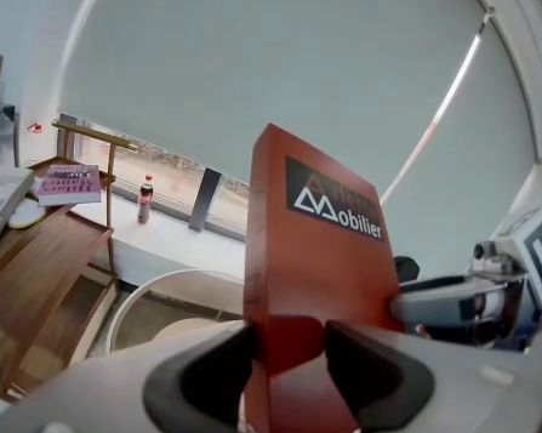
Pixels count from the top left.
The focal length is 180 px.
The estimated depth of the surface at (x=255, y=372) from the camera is 9cm.
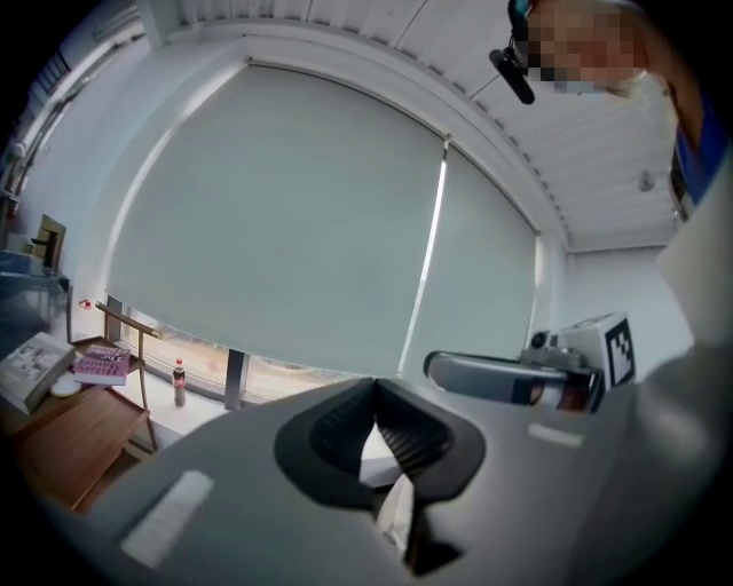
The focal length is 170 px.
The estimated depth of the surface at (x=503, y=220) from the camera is 137cm.
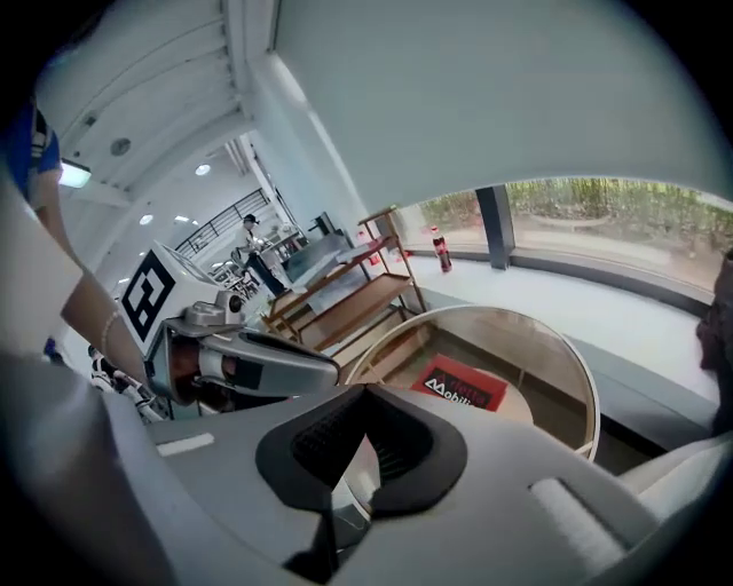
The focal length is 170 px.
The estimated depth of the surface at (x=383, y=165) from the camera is 81cm.
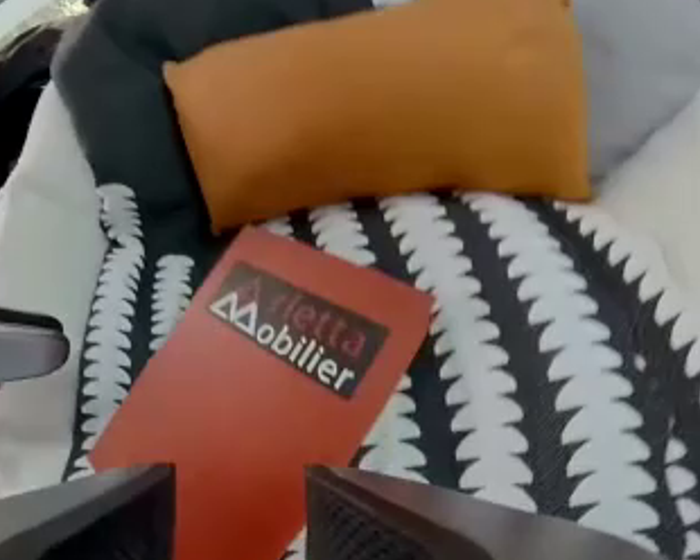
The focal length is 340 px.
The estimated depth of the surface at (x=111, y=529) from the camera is 5cm.
